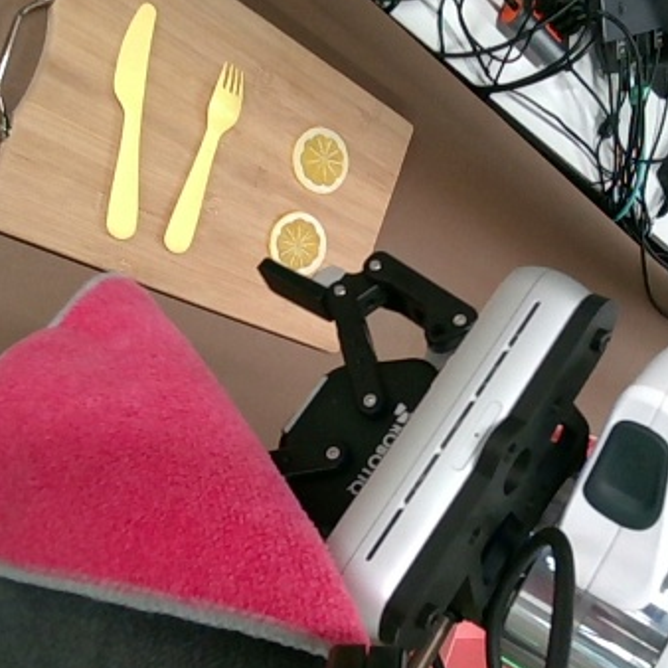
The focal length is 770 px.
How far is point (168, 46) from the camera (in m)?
0.60
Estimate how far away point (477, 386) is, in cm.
22.5
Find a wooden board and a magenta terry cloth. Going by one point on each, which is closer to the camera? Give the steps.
Wooden board: pixel (54, 167), depth ≈ 56.2 cm
Magenta terry cloth: pixel (101, 471), depth ≈ 20.9 cm
Compare the depths: 20.9 < 56.2
Answer: magenta terry cloth
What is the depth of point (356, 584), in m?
0.20
